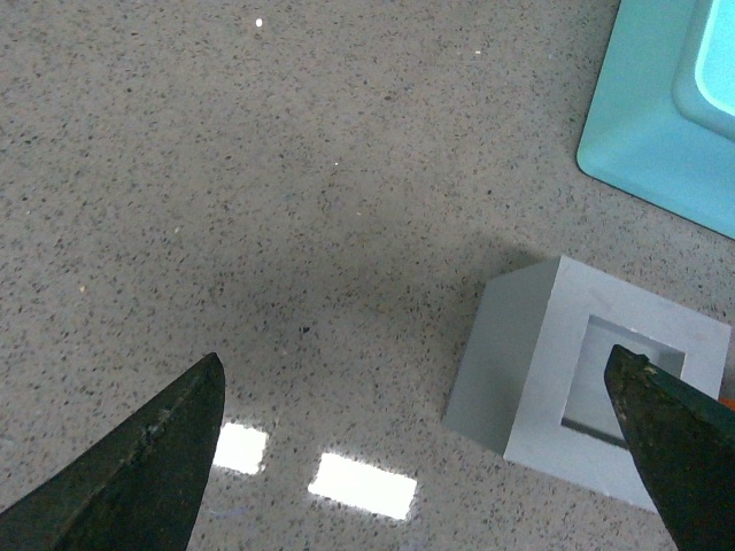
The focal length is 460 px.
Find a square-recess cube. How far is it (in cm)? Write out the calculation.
Position in the image: (530, 398)
Edge pixels: (547, 472), (626, 282)
Size in pixels = √((626 − 547)² + (472 − 282)²) = 206 px
Physical size ≈ 9.0 cm
Distance = focal length × physical size / size in pixels = 460 × 9.0 / 206 = 20.1 cm
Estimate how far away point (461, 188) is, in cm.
28.3
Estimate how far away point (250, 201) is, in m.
0.261
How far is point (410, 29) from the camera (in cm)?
29.5
